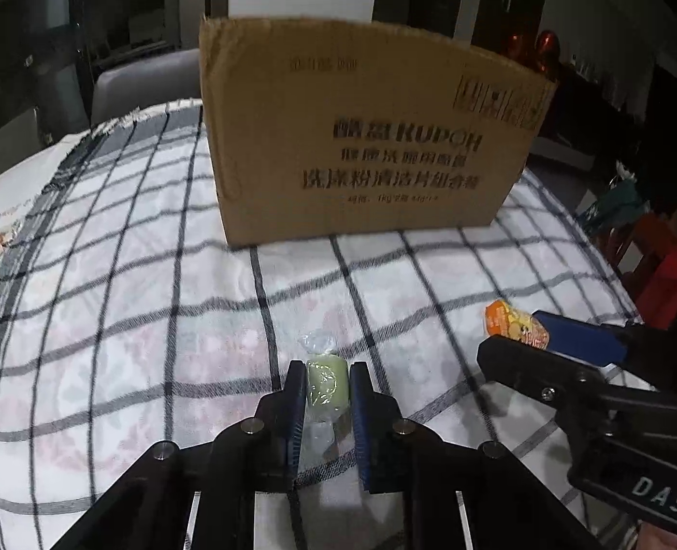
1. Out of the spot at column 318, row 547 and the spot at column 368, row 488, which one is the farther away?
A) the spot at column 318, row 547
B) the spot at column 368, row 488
A)
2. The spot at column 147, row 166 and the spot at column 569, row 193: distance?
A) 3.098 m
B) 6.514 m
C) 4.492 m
A)
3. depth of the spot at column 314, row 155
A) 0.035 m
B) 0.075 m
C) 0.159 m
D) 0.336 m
C)
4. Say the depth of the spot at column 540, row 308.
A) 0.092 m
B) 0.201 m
B)
